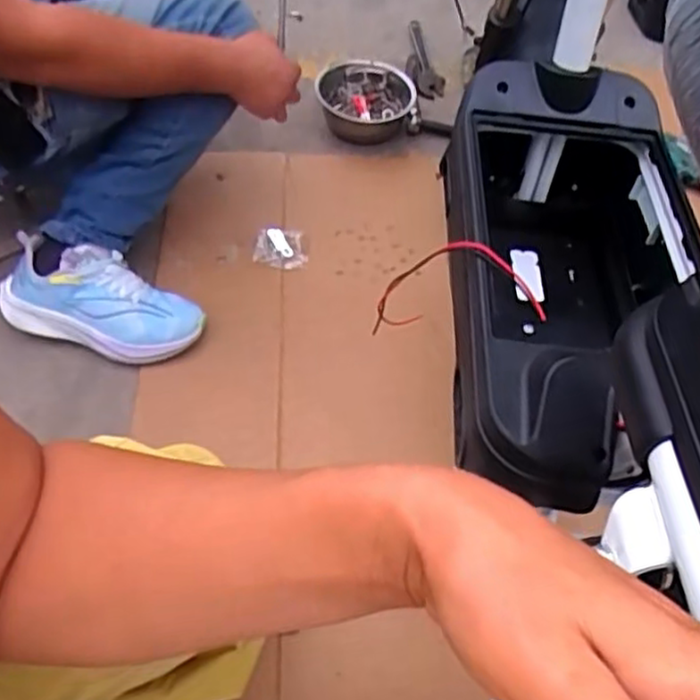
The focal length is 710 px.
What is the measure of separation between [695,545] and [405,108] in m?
1.082

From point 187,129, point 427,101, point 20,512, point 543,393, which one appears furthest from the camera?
point 427,101

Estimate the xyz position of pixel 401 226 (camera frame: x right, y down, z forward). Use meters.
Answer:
(0.086, -0.207, 1.166)

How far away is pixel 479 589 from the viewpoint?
21.0 centimetres

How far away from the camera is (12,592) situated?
0.990ft

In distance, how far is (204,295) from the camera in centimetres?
107.4

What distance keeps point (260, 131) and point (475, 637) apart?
116.3 cm

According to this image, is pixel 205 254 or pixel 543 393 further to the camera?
pixel 205 254

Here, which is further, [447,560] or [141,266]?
[141,266]

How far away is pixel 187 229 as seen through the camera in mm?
1131

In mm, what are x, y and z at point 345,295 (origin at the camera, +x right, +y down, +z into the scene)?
(-7, -85, 1076)

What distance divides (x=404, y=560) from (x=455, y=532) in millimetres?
28

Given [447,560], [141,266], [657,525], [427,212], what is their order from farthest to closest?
[427,212]
[141,266]
[657,525]
[447,560]

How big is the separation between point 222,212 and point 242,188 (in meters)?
0.066

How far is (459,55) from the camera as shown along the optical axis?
4.528ft

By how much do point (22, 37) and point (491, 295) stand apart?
54.4 cm

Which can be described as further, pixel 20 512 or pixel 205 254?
pixel 205 254

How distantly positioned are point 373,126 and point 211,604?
1.084 m

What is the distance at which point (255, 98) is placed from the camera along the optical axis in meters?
0.921

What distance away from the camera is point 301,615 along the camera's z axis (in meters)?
0.282

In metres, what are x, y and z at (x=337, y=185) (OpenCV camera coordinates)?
(-0.022, -0.290, 1.224)

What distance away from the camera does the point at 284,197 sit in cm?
118.5

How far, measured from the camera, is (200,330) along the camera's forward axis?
3.262 feet
